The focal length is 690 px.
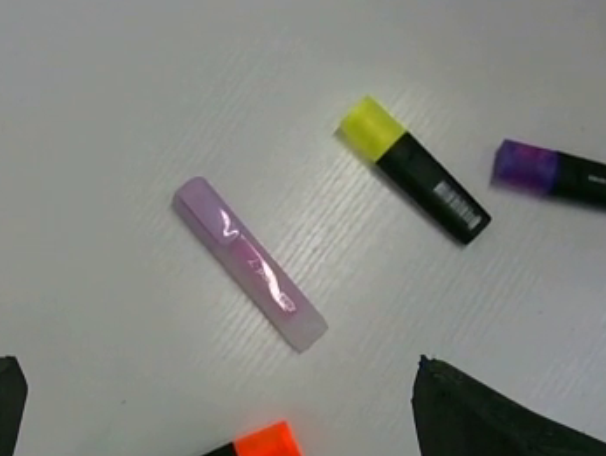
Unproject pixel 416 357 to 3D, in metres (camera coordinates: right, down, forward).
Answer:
(0.066, 0.076, 0.401)

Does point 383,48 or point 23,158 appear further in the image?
point 383,48

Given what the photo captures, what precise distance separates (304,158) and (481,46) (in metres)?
0.135

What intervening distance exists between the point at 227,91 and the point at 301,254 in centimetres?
11.0

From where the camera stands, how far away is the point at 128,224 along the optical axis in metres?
0.399

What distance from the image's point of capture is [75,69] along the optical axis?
0.418 m

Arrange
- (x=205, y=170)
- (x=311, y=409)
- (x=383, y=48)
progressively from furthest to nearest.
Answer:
(x=383, y=48) → (x=205, y=170) → (x=311, y=409)

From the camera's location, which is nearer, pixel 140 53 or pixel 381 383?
pixel 381 383

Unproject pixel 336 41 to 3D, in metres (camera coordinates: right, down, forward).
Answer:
(0.020, -0.115, 0.440)

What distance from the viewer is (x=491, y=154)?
43.4cm

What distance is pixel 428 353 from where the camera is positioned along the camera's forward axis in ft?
1.319

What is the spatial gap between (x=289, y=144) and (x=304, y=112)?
0.074 ft

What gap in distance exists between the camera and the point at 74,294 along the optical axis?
38.6cm

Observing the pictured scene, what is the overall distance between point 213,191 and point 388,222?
0.106 metres

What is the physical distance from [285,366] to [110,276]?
4.49 inches

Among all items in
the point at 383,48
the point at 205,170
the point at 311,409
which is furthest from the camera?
the point at 383,48

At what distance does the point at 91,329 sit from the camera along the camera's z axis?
38.3 centimetres

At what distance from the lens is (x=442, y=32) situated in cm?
45.0

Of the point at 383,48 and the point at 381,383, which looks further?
the point at 383,48

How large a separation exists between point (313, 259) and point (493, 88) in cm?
15.7

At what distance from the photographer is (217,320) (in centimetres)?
39.2

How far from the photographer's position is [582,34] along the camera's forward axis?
1.510ft

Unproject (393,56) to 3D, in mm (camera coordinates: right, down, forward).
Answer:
(55, -105, 442)
